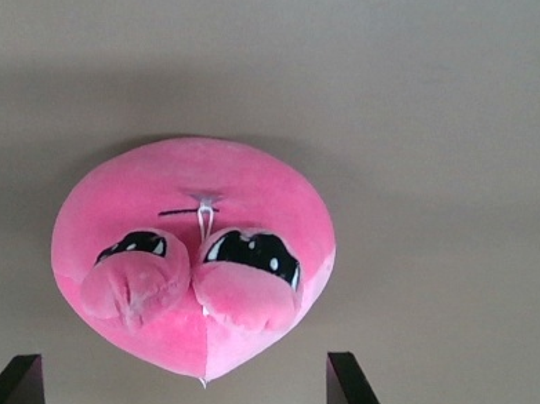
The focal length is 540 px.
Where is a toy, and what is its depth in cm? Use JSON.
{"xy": [194, 246], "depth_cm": 27.9}
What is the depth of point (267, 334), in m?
0.266
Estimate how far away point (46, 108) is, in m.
0.410
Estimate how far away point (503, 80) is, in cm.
39.3
